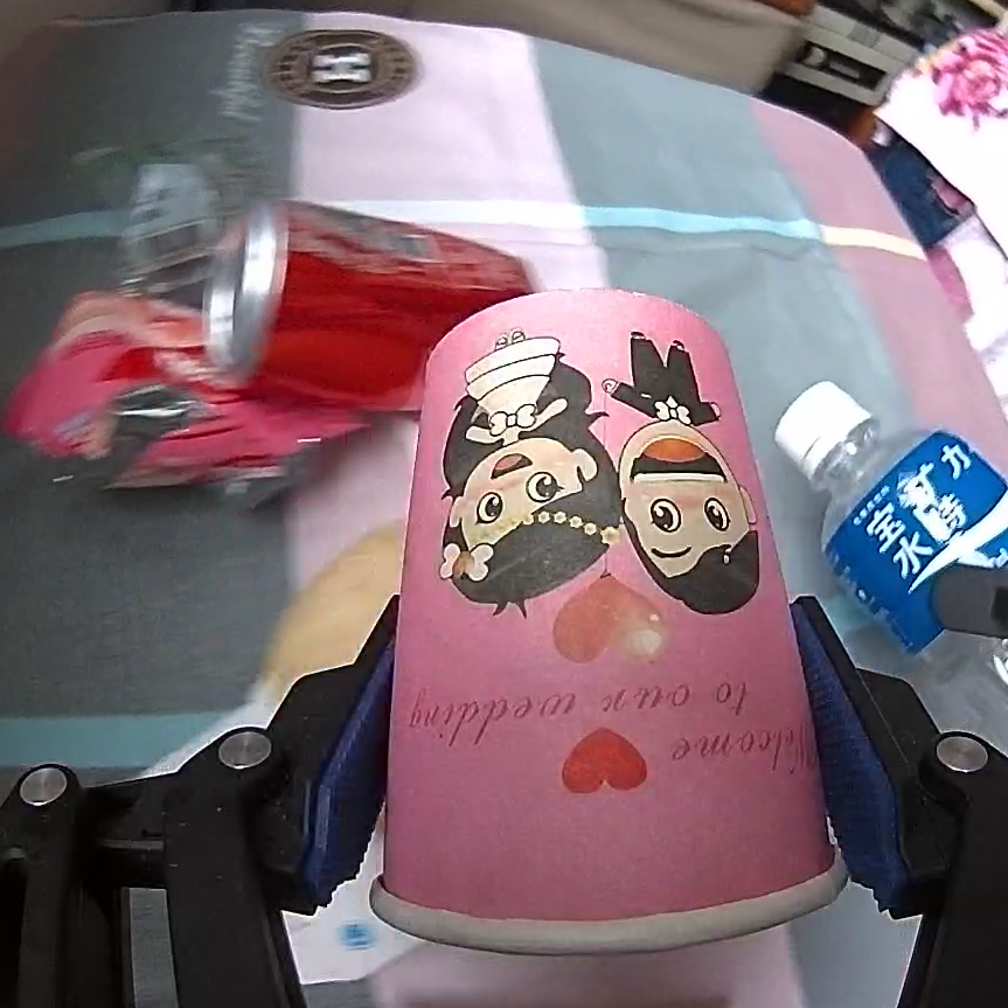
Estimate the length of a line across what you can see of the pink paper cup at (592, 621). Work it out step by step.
Real span ≈ 4.9 cm
Opposite edges: (400, 621), (788, 621)
Span in the image = 788 - 400 = 388 px
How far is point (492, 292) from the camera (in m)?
0.22
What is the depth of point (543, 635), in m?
0.08
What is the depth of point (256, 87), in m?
0.30
